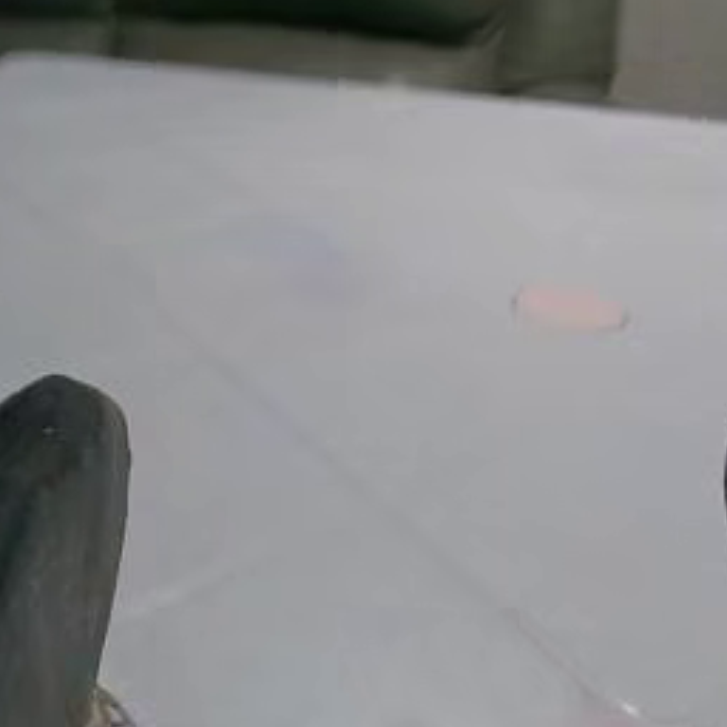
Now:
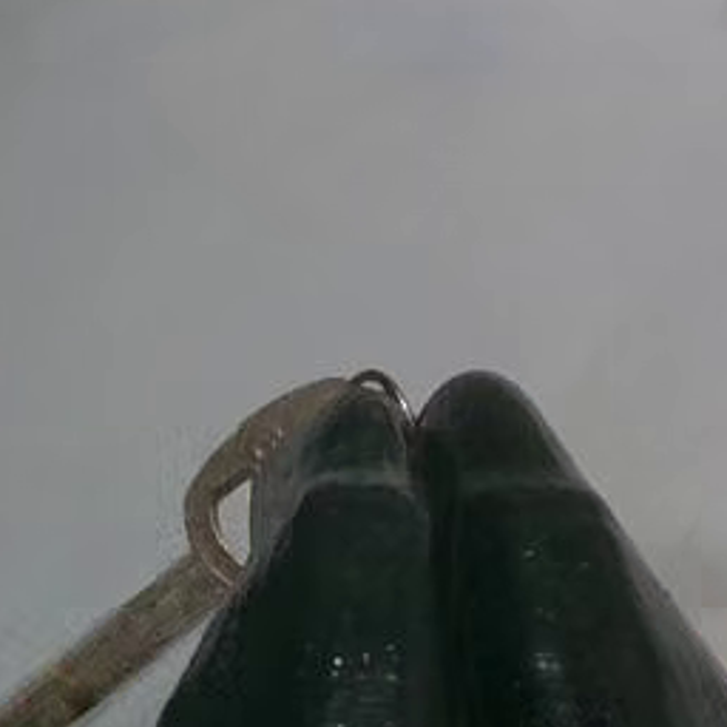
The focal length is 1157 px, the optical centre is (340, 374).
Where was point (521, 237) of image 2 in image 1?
[358, 403]
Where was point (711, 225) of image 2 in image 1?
[474, 421]
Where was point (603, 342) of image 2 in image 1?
[405, 472]
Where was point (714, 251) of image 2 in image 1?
[474, 436]
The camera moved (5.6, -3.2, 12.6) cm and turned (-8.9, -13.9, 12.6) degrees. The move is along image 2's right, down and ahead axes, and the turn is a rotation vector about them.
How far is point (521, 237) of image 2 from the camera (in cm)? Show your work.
In image 1: (358, 403)
Lens distortion: small
With the camera's turn undone = (358, 403) rotated by (8.9, 13.9, -12.6) degrees = (631, 184)
Parallax in x = 631 - 521 = 110 px
Pixels from centre = 631 - 340 = 291 px
Depth = (focal length × move right - pixels from centre × move ahead) / parallax = (1157 × 5.6 - 291 × 12.6) / 110 = (6479.2 - 3666.6) / 110 = 2812.6 / 110 = 25.6 cm
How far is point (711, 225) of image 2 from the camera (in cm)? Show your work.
In image 1: (474, 421)
Lens distortion: small
With the camera's turn undone = (474, 421) rotated by (8.9, 13.9, -12.6) degrees = (760, 174)
Parallax in y = 174 - 225 = -51 px
Pixels from centre = 174 - 374 = -200 px
Depth = (focal length × move down - pixels from centre × move ahead) / parallax = (1157 × (-3.2) - (-200) × 12.6) / (-51) = (-3702.4 - (-2520)) / (-51) = -1182.4 / (-51) = 23.2 cm
